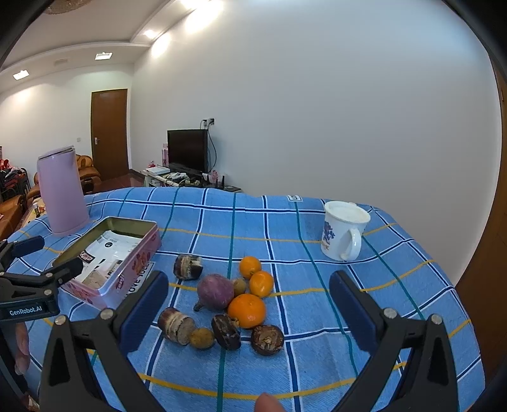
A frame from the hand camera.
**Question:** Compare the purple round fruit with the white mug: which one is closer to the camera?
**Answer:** purple round fruit

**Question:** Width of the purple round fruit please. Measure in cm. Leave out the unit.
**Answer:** 4.8

